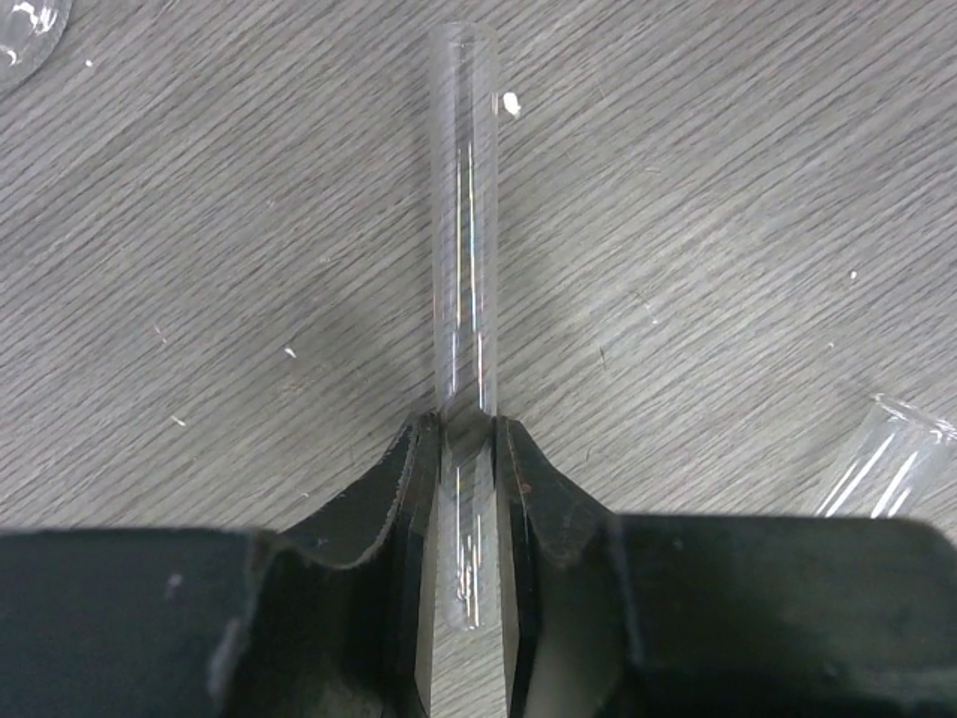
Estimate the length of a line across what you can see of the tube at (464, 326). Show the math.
True span ≈ 1.5 cm
Endpoints: (434, 326), (496, 326)
Apparent span = 496 − 434 = 62 px
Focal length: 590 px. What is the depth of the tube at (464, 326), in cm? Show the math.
Distance from the camera = focal length × true span / apparent span = 590 × 1.5 / 62 = 14.3 cm
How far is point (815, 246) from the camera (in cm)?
14.7
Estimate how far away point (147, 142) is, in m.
0.136
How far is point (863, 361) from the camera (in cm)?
15.4
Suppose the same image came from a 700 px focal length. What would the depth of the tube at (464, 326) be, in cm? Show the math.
Distance from the camera = focal length × true span / apparent span = 700 × 1.5 / 62 = 16.9 cm
